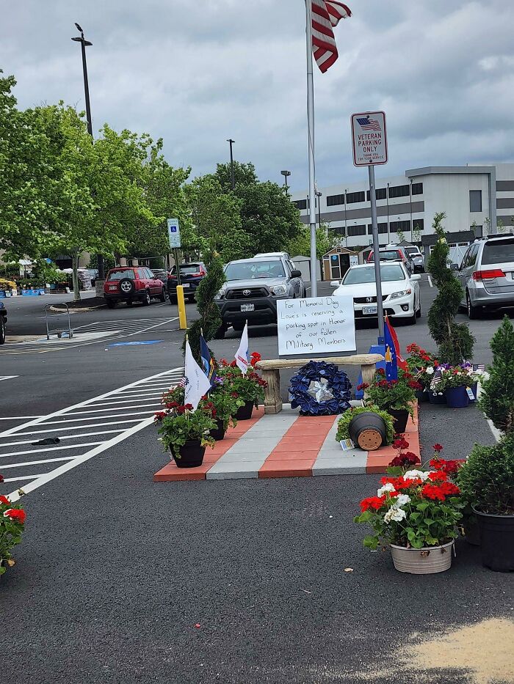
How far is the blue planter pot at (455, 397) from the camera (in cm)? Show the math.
Edge pixels: (445, 397), (468, 397)
Physical size ~ 27.3 cm
Apparent size = 468 - 445 = 23 px
Focal length ~ 810 px
Distance = focal length * physical size / apparent size = 810 * 27.3 / 23 = 961.4 cm
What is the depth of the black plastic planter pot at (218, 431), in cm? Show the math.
Edge pixels: (221, 420), (215, 441)
Physical size ~ 22.8 cm
Apparent size = sqrt((221 - 215)**2 + (441 - 420)**2) = 22 px
Distance = focal length * physical size / apparent size = 810 * 22.8 / 22 = 839.5 cm
